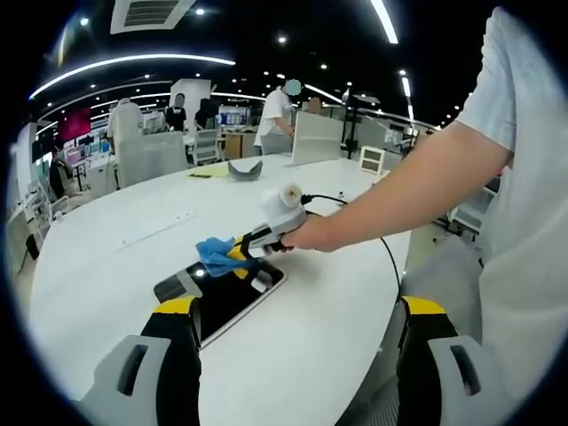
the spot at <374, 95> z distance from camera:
4519 mm
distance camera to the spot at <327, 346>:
237 mm
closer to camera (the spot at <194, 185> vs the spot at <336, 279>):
the spot at <336, 279>
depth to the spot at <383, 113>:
4973 mm
